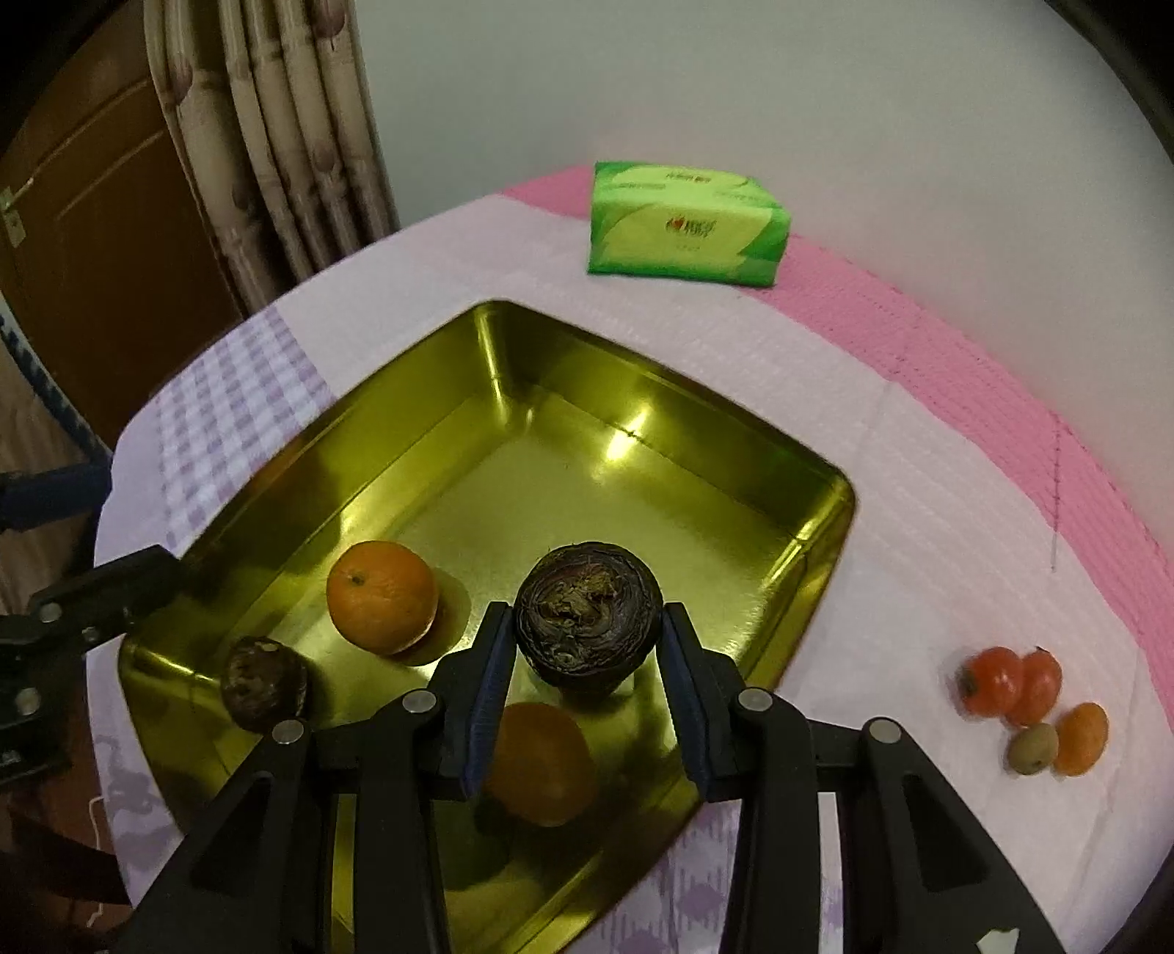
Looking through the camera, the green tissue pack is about 0.242 metres away.
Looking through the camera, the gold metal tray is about 0.117 metres away.
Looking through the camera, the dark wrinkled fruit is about 0.108 metres away.
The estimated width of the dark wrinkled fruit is 0.038 metres.
